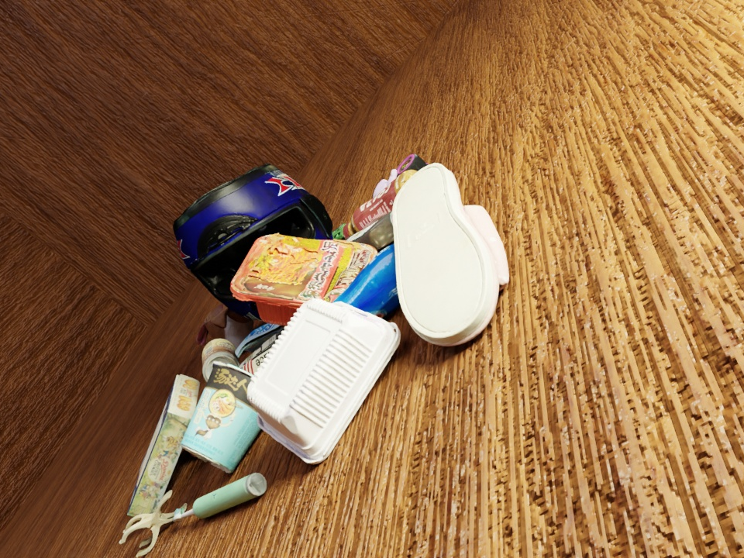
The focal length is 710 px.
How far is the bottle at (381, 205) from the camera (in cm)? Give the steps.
Edge pixels: (345, 228), (417, 171)
True size ≈ 14.8 cm
Size in the image = sqrt((417 - 345)^2 + (228 - 171)^2) = 92 px
Depth = focal length * true size / size in the image = 710 * 14.8 / 92 = 114.2 cm
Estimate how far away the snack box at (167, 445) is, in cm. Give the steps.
Edge pixels: (192, 377), (138, 514)
True size ≈ 23.8 cm
Size in the image = sqrt((192 - 138)^2 + (514 - 377)^2) = 147 px
Depth = focal length * true size / size in the image = 710 * 23.8 / 147 = 115.0 cm
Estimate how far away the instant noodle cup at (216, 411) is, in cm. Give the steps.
Edge pixels: (245, 370), (206, 462)
True size ≈ 13.3 cm
Size in the image = sqrt((245 - 206)^2 + (462 - 370)^2) = 100 px
Depth = focal length * true size / size in the image = 710 * 13.3 / 100 = 94.4 cm
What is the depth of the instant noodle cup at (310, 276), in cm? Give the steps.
Edge pixels: (230, 288), (376, 251)
True size ≈ 21.2 cm
Size in the image = sqrt((376 - 230)^2 + (288 - 251)^2) = 151 px
Depth = focal length * true size / size in the image = 710 * 21.2 / 151 = 99.7 cm
